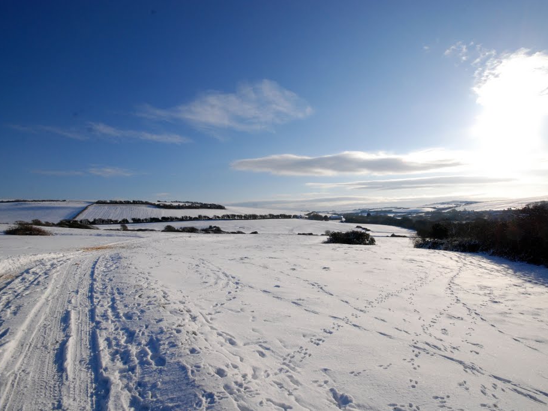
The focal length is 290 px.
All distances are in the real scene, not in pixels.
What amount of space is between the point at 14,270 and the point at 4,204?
62.1m

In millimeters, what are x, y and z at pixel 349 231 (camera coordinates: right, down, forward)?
(7262, 2556, 27327)

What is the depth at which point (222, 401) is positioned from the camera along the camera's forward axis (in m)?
3.21

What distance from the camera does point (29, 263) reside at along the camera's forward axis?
37.7 feet

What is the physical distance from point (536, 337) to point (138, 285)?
929 cm

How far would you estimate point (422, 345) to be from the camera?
4.86m

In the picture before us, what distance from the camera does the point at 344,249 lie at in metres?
18.3

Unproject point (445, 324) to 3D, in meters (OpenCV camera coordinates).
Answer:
(3.56, 2.48, 5.88)

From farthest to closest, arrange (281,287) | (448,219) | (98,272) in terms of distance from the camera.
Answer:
(448,219)
(98,272)
(281,287)

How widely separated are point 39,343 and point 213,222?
42.5m

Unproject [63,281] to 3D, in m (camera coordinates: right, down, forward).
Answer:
(-6.24, 2.25, 8.70)

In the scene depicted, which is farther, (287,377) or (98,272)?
(98,272)

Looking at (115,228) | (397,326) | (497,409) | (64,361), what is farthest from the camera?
(115,228)

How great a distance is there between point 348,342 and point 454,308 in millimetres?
3779

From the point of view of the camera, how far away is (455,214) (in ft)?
131

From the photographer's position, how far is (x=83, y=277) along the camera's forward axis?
30.2ft

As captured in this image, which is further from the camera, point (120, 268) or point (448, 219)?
point (448, 219)

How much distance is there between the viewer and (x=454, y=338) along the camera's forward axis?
521cm

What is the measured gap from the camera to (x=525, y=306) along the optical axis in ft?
24.0

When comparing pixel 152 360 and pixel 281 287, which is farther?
pixel 281 287

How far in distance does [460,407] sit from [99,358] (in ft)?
15.4

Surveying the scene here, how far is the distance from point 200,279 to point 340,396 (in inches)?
259

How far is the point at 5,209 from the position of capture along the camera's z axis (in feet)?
168
